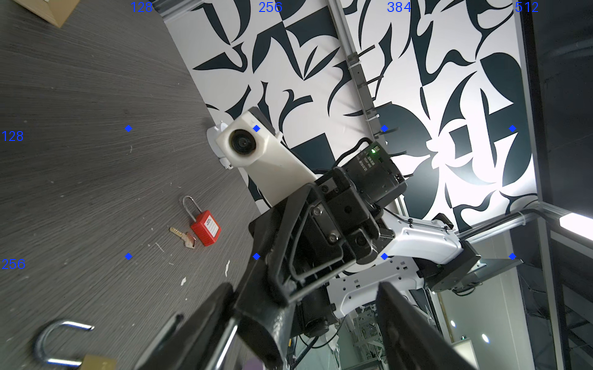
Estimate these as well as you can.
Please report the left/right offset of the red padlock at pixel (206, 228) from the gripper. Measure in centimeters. Left 16.3 centimetres
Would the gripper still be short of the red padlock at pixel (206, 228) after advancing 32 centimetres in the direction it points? No
